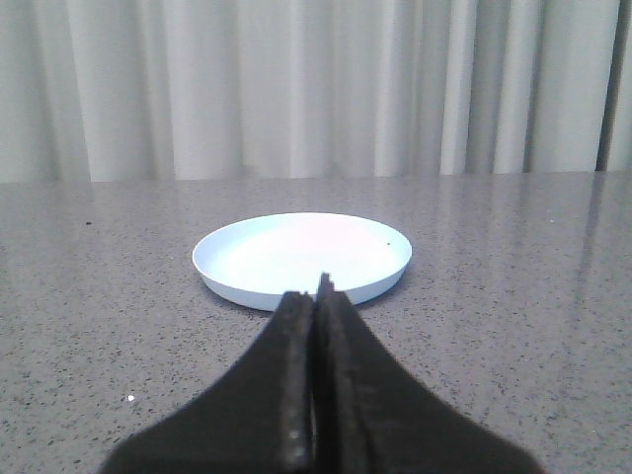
How far does the camera sit from the surface at [121, 240]? Reply in plain English.
Answer: Close to 0.502 m.
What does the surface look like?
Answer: It is a grey-brown speckled surface, like a stone countertop.
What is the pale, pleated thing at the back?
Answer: It looks like a curtain hanging in vertical folds.
The curtains at pixel [296, 90] are how far from the camera? Reply in plain English.
Answer: Roughly 0.710 m from the viewpoint.
If I'm looking through this camera, how far away is the counter at pixel [513, 326]? Reply in plain English.
Answer: 0.326 m from the camera.
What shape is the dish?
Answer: It is round with a raised rim.
Camera distance of the plate at pixel [302, 257]? Reply in plain English.
Answer: Around 0.446 m.
